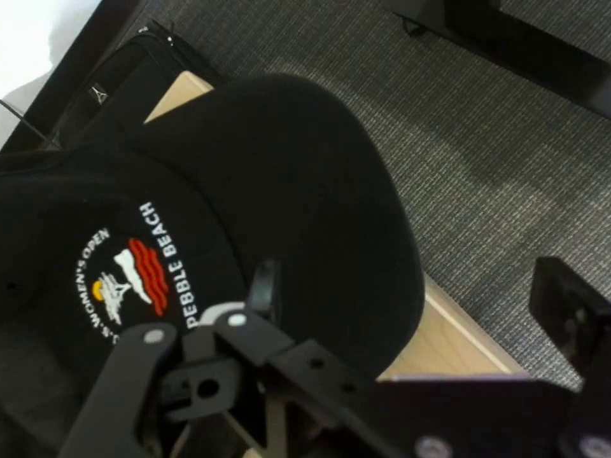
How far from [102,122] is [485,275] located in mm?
823

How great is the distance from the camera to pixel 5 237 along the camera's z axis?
18.7 cm

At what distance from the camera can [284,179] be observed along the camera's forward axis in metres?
0.184

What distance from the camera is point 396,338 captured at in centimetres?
19.5

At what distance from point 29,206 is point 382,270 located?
0.142m

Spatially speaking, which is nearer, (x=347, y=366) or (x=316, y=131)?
(x=347, y=366)

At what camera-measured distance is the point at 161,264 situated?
0.180 m

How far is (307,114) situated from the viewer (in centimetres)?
19.6

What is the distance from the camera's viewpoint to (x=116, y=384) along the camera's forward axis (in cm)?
9.3

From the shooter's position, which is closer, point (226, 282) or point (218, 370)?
point (218, 370)

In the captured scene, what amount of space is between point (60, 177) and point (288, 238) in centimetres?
10.0

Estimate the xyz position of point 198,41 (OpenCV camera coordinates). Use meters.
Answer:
(-0.254, -0.448, 1.126)

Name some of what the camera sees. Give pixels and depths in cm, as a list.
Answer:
- tan desk (445, 337): 21.3 cm
- black cap (319, 191): 18.3 cm
- black bag (120, 82): 93.3 cm

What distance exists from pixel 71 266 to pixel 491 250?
2.883 feet

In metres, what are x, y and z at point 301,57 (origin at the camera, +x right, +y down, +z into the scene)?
(-0.009, -0.383, 1.044)

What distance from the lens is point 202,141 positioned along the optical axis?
0.196 m

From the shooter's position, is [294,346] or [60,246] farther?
[60,246]

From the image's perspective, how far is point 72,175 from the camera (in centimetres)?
19.6
